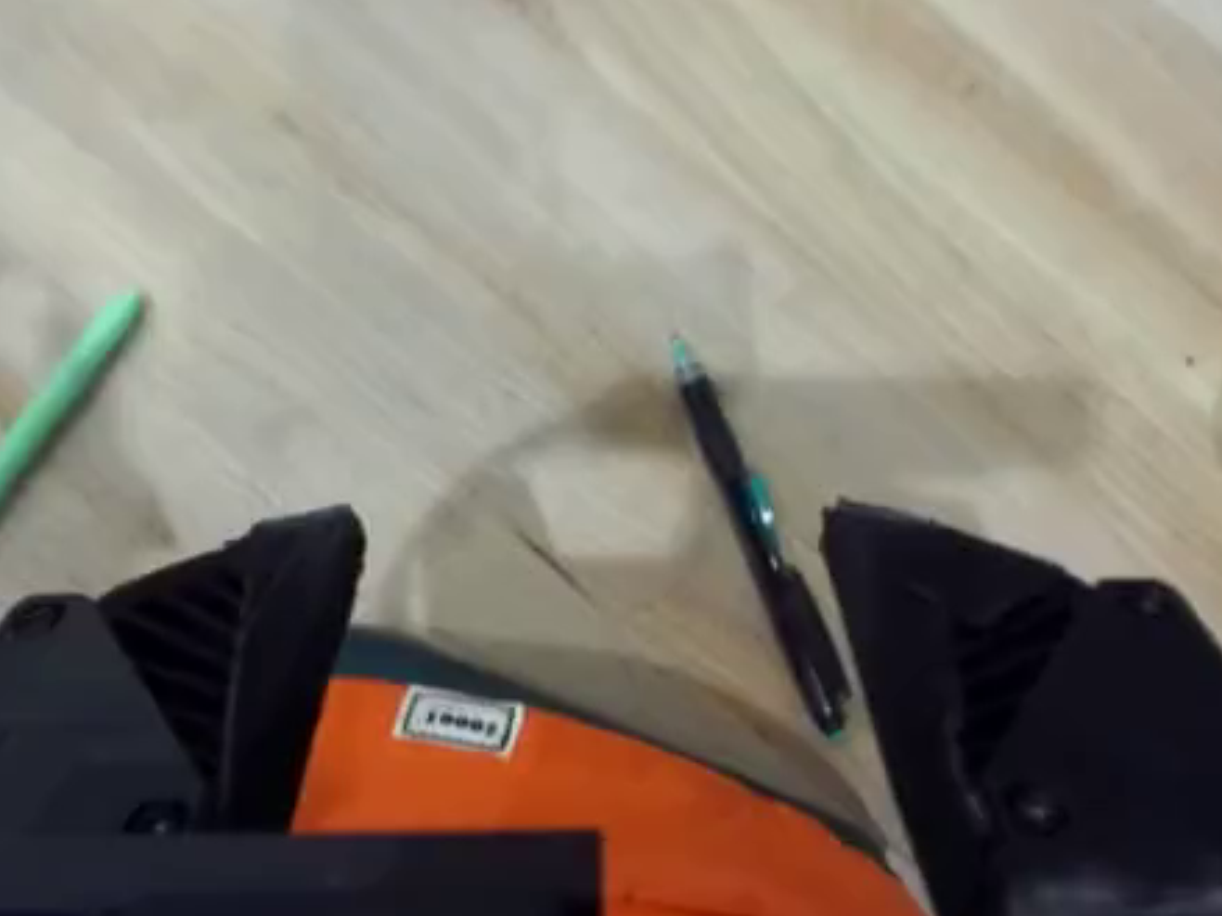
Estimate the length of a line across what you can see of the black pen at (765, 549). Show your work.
Actual span ≈ 14.5 cm
Endpoints: (674, 338), (843, 729)
Span in pixels = √((843 - 674)² + (729 - 338)²) = 426 px
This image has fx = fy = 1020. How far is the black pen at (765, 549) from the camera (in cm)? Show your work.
Depth = focal length · actual span / span in pixels = 1020 · 14.5 / 426 = 34.7 cm
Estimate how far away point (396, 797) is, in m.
0.28
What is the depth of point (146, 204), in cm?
35.7
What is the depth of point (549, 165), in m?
0.35
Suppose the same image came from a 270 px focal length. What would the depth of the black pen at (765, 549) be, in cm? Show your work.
Depth = focal length · actual span / span in pixels = 270 · 14.5 / 426 = 9.2 cm
